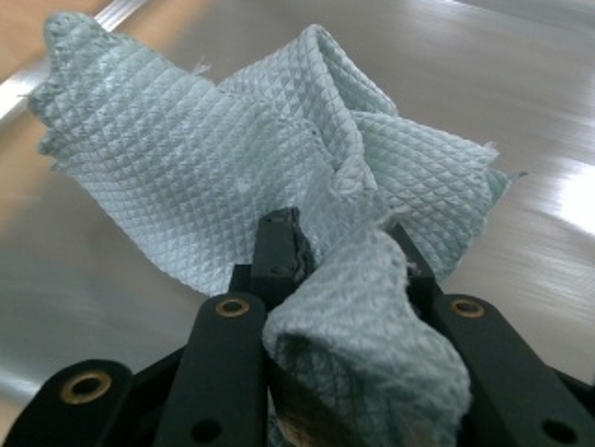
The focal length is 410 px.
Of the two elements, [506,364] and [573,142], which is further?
[573,142]

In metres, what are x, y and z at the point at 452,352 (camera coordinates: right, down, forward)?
(0.024, 0.020, 0.062)

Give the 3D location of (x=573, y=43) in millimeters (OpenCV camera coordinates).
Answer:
(143, -93, 209)

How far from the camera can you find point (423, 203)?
0.09m

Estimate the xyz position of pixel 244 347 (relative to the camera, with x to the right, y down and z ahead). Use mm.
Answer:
(-8, 20, 64)

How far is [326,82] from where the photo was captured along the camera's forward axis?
3.57 inches

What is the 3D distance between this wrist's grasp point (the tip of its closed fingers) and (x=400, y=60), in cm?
11.4

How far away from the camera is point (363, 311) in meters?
0.07

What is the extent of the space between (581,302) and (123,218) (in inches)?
5.24

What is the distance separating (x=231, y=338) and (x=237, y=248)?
0.04 meters

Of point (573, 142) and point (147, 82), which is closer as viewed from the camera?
point (147, 82)

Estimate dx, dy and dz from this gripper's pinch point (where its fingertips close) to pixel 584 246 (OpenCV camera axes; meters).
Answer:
(0.088, 0.001, 0.022)

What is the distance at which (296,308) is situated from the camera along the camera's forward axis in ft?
0.22

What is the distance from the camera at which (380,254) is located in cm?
7.4

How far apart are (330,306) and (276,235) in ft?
0.10

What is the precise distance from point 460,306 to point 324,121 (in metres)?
0.05

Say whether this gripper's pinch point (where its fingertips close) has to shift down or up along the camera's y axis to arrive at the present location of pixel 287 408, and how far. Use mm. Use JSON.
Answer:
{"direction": "down", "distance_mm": 24}

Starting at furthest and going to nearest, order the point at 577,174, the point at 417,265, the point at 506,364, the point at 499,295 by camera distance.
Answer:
the point at 577,174 > the point at 499,295 > the point at 417,265 > the point at 506,364

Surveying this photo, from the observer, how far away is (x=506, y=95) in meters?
0.18

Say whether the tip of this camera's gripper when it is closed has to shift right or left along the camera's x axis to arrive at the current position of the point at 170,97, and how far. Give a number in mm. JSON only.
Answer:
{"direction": "left", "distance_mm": 35}

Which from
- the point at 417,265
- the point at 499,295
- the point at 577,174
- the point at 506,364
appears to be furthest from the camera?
the point at 577,174

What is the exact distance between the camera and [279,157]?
0.10 meters

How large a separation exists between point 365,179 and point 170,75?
4.8 centimetres

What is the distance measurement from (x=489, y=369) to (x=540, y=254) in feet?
0.29

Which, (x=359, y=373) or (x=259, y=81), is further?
(x=259, y=81)

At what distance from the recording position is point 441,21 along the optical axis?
207 mm

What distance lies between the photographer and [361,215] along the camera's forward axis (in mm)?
85
